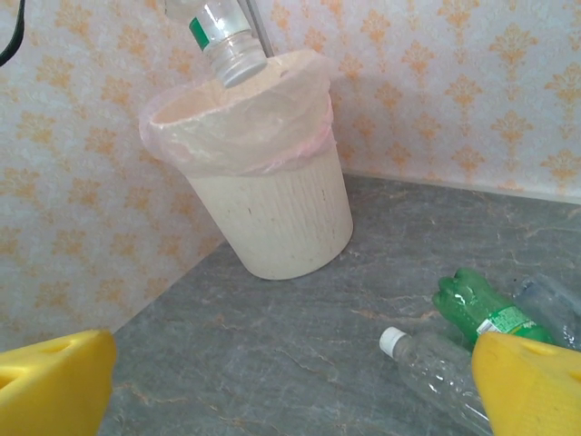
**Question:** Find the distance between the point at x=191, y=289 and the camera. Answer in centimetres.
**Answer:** ~65.5 cm.

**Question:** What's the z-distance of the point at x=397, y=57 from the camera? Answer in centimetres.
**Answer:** ~61.9 cm.

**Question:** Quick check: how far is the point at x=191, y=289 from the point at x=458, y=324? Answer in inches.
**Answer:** ~18.1 in.

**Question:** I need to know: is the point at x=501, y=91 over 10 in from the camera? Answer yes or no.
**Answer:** Yes.

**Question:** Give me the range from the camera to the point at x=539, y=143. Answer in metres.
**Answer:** ~0.541 m.

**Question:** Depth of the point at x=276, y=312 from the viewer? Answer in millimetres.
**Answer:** ~538 mm.

